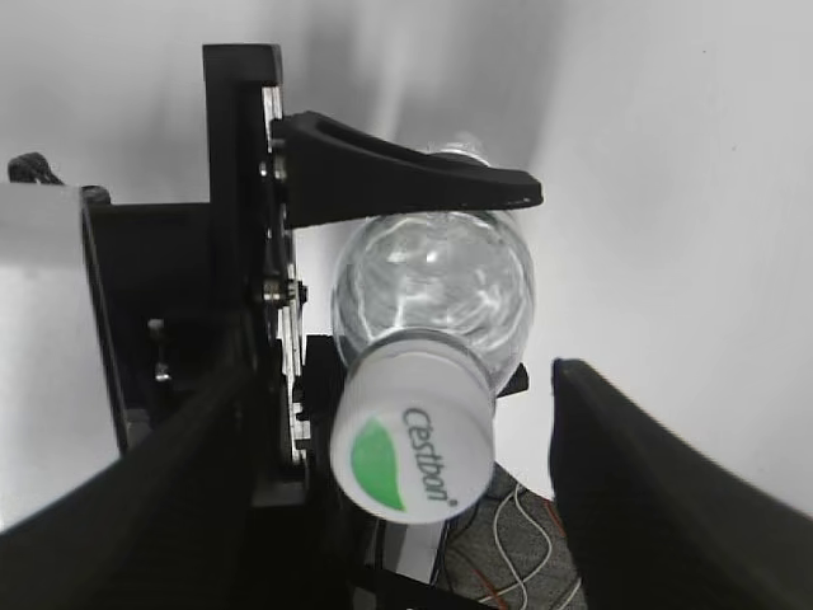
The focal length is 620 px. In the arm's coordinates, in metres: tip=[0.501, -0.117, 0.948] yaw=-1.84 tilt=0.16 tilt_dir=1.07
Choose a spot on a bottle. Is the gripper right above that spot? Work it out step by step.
Bottle: pixel (433, 289)
Going straight down, the gripper lands at: (403, 412)
Error right in the picture ≈ 0.003 m
Error up in the picture ≈ 0.009 m
Picture right, in the arm's axes = (cos(yaw), sin(yaw)) = (cos(-1.84), sin(-1.84)) = (-0.266, -0.964)
Picture up, in the arm's axes = (-sin(yaw), cos(yaw)) = (0.964, -0.266)
Move = error right * picture right + error up * picture up = 0.003 * (-0.266, -0.964) + 0.009 * (0.964, -0.266) = (0.008, -0.005) m
Goal = tip + move = (0.501, -0.117) + (0.008, -0.005) = (0.509, -0.122) m
Length of the move = sqrt(0.008^2 + (-0.005)^2) = 0.009 m
Lined up (within 0.02 m)? 0.009 < 0.02, so yes
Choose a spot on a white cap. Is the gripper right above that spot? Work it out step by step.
White cap: pixel (413, 428)
Going straight down, the gripper lands at: (403, 412)
Error right in the picture ≈ 0.003 m
Error up in the picture ≈ 0.004 m
Picture right, in the arm's axes = (cos(yaw), sin(yaw)) = (cos(-1.84), sin(-1.84)) = (-0.266, -0.964)
Picture up, in the arm's axes = (-sin(yaw), cos(yaw)) = (0.964, -0.266)
Move = error right * picture right + error up * picture up = 0.003 * (-0.266, -0.964) + 0.004 * (0.964, -0.266) = (0.003, -0.004) m
Goal = tip + move = (0.501, -0.117) + (0.003, -0.004) = (0.504, -0.121) m
Length of the move = sqrt(0.003^2 + (-0.004)^2) = 0.005 m
Lined up (within 0.02 m)? 0.005 < 0.02, so yes
